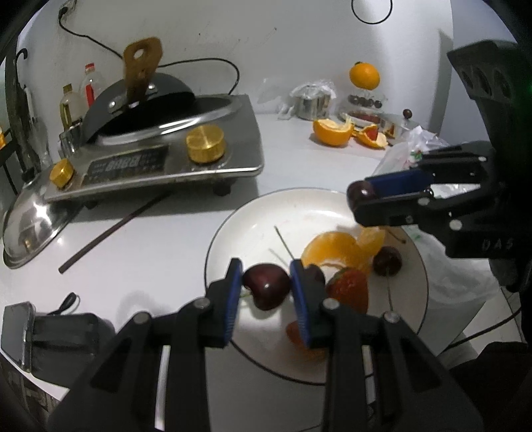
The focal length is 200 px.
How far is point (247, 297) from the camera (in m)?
0.146
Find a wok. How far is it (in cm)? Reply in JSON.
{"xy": [149, 117], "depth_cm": 27.1}
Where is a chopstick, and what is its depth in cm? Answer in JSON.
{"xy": [113, 230], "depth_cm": 20.8}
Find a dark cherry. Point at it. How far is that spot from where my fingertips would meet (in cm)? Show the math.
Where the fingertips would meet: at (264, 267), depth ≈ 13.1 cm
Dark cherry: at (266, 286), depth ≈ 10.5 cm
Forward = object depth − fingertip depth = 10.5 − 13.1 = -2.6 cm
Right of the fingertips ≈ 0.1 cm
Down from the fingertips ≈ 0.4 cm
Distance = √(forward² + right² + down²) = √((-2.6)² + 0.1² + 0.4²) = 2.6 cm
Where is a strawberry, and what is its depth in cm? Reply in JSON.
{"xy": [349, 289], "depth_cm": 12.4}
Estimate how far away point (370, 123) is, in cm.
50.6
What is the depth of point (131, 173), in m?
0.183
